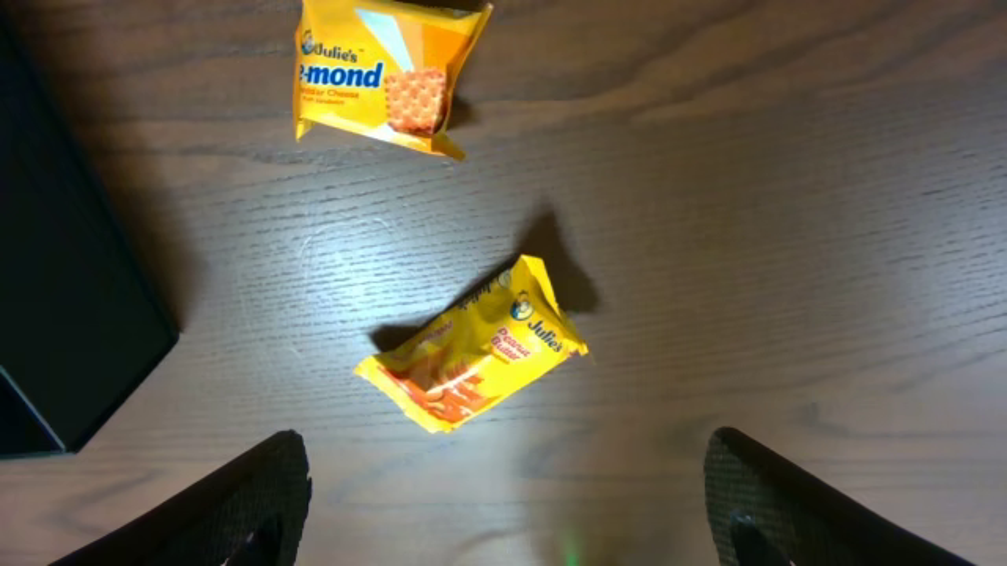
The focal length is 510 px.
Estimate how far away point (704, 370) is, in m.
0.287
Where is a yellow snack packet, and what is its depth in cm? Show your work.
Pixel: (501, 337)
Endpoints: (445, 312), (503, 398)
Size in pixels = √((503 − 445)² + (398 − 312)²) = 104 px
Actual size ≈ 5.2 cm
Depth = focal length × actual size / size in pixels = 510 × 5.2 / 104 = 25.5 cm
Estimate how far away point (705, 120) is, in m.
0.218
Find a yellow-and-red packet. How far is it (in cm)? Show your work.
Pixel: (383, 47)
Endpoints: (297, 60), (455, 79)
Size in pixels = √((455 − 297)² + (79 − 60)²) = 159 px
Actual size ≈ 5.7 cm
Depth = focal length × actual size / size in pixels = 510 × 5.7 / 159 = 18.3 cm
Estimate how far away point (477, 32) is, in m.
0.183
